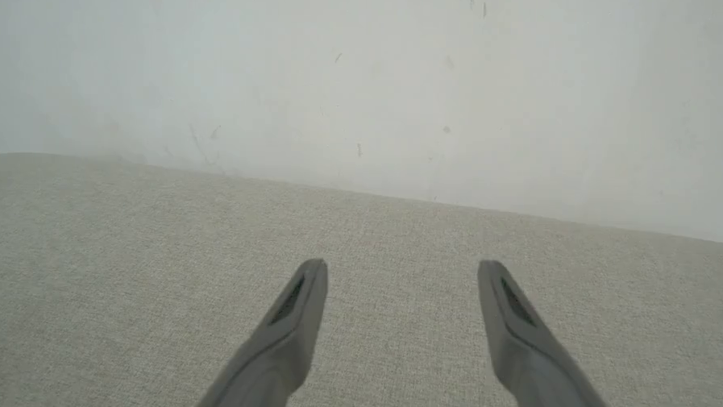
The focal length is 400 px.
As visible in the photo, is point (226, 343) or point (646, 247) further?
point (646, 247)

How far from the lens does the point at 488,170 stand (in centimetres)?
55.9

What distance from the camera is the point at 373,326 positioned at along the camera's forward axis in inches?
10.98

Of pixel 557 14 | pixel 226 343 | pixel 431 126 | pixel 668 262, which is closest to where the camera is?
pixel 226 343

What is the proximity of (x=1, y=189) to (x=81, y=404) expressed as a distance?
346 mm

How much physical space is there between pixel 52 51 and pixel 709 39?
0.880 metres

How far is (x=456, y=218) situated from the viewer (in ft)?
1.372

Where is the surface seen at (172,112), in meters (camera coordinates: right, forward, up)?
(-0.286, 0.639, 0.137)

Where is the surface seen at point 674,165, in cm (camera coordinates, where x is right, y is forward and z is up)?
(41.7, 48.7, 5.2)

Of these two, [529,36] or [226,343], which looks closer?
[226,343]

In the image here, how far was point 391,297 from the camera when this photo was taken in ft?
0.992

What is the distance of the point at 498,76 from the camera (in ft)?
1.608

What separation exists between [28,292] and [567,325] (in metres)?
0.399

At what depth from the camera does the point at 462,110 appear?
0.523m

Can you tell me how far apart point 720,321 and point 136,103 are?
77.5cm

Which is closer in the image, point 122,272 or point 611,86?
point 122,272

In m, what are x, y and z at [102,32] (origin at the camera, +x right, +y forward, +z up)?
(-0.362, 0.595, 0.239)

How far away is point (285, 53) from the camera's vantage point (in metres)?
0.545

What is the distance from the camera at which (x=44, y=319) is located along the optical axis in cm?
28.4

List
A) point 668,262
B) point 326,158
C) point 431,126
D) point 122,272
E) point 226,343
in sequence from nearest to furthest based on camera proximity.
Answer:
point 226,343, point 122,272, point 668,262, point 431,126, point 326,158

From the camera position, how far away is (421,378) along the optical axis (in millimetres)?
243

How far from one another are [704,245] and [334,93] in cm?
49.1

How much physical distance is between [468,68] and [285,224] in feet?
0.978
